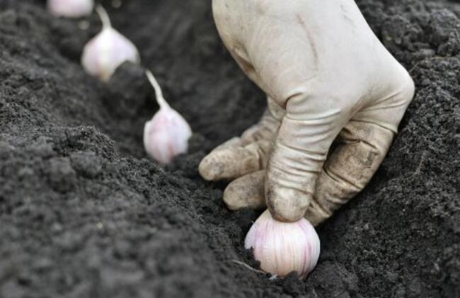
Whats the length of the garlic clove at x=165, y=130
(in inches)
1.9 in
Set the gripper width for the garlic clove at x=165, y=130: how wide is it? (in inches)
0.9 in
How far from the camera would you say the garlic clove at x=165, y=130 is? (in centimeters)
41.4 cm
